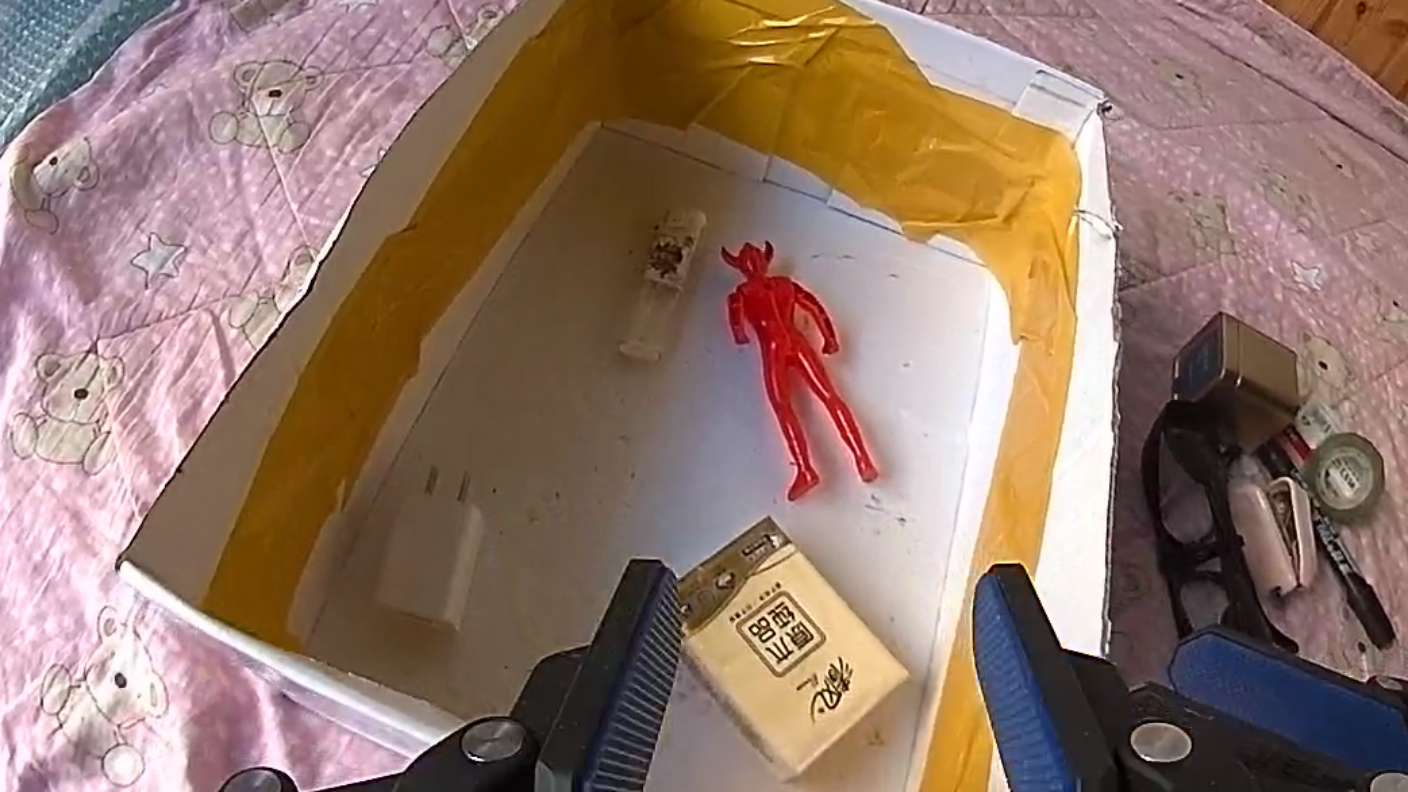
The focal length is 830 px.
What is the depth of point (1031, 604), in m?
0.110
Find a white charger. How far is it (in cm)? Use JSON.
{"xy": [434, 550], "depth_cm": 25.4}
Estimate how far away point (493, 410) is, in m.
0.309
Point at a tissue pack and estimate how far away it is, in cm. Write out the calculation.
Pixel: (799, 676)
Opposite edges: (704, 562), (850, 731)
Size in the image = sqrt((850 - 704)^2 + (731 - 562)^2) = 223 px
Physical size ≈ 7.5 cm
Depth = focal length * physical size / size in the image = 830 * 7.5 / 223 = 27.9 cm
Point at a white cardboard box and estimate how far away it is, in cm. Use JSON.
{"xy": [284, 345], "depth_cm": 18.8}
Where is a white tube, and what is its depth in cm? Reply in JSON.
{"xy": [670, 284], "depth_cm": 35.5}
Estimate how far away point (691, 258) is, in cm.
36.6
